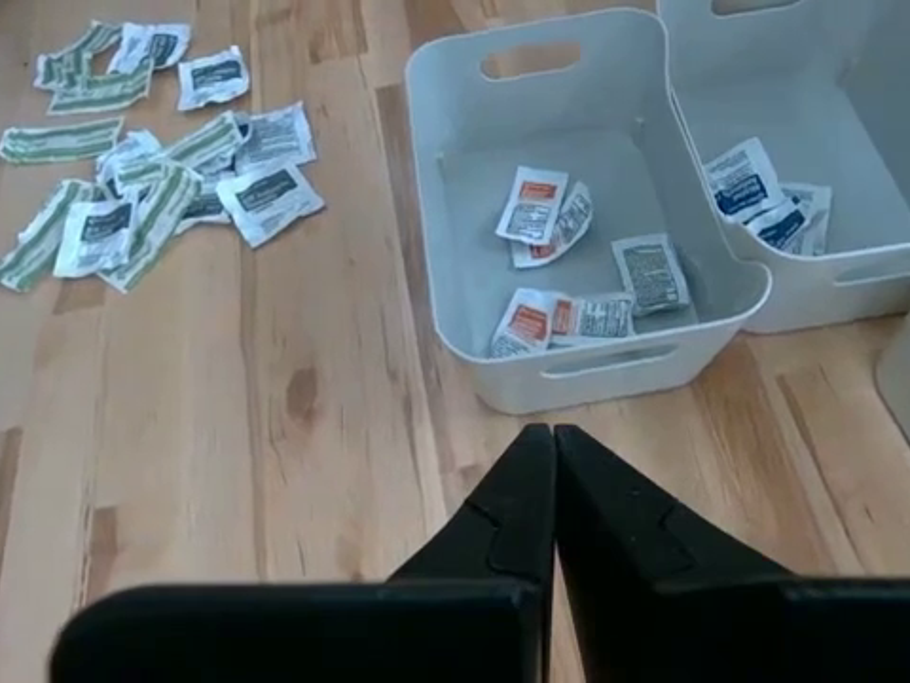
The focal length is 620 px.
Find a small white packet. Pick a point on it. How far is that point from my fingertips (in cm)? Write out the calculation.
Where the fingertips would meet: at (560, 444), depth ≈ 10.9 cm
Small white packet: at (647, 258), depth ≈ 33.8 cm
Forward = object depth - fingertip depth = 33.8 - 10.9 = 22.9 cm
Right of the fingertips ≈ 7.0 cm
Down from the fingertips ≈ -6.3 cm
Total distance = sqrt(forward^2 + right^2 + down^2) = sqrt(22.9^2 + 7.0^2 + (-6.3)^2) = 24.8 cm
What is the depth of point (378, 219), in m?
0.377
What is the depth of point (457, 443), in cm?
30.8
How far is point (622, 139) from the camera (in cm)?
38.5
